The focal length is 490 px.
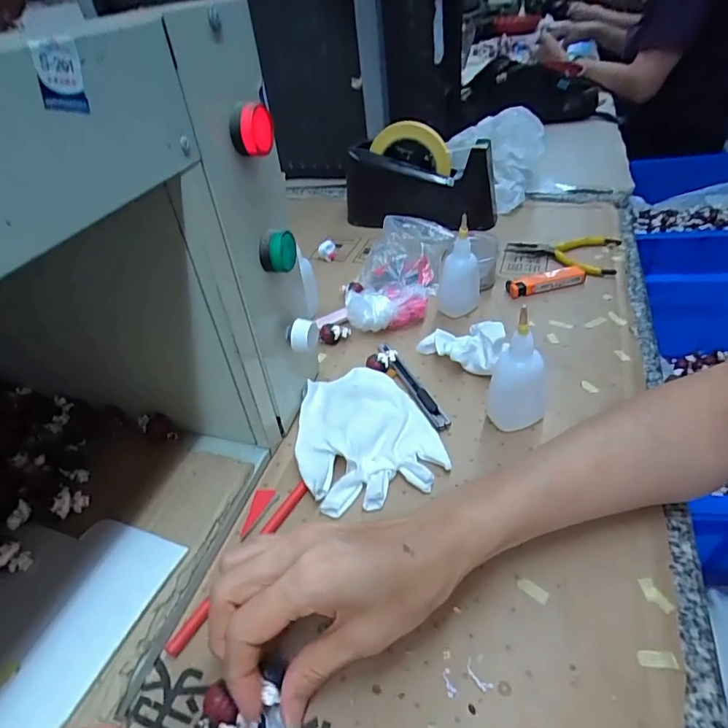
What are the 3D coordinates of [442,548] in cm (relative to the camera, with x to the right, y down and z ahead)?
(3.9, 9.2, 24.4)

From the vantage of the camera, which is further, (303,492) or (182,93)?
(303,492)

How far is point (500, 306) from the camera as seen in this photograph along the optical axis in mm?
511

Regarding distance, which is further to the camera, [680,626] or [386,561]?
[680,626]

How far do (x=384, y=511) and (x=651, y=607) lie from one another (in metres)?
0.161

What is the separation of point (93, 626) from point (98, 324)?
0.201m

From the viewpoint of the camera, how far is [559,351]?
437 millimetres

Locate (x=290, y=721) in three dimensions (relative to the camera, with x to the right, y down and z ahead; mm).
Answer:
(-35, 170, 232)

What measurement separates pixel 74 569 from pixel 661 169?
1.343m

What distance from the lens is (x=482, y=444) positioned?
36.8cm

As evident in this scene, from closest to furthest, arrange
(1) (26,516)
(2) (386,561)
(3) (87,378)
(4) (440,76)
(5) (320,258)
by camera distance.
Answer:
(2) (386,561) → (1) (26,516) → (3) (87,378) → (5) (320,258) → (4) (440,76)

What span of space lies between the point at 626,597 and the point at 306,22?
0.854 meters

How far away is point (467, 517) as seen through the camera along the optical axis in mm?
257

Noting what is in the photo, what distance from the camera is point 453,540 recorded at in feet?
0.811

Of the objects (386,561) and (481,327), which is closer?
(386,561)

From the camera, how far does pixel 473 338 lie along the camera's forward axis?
424 mm

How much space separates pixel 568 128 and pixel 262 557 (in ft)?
3.338

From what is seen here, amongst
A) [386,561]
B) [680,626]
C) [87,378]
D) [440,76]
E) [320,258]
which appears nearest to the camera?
[386,561]

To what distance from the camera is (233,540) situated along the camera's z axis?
1.064 feet

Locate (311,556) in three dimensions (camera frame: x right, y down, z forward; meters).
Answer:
(-0.024, 0.090, 0.227)

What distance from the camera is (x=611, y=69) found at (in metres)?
1.163

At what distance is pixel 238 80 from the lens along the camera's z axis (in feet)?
0.931

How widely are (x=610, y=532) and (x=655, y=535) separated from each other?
0.029 metres
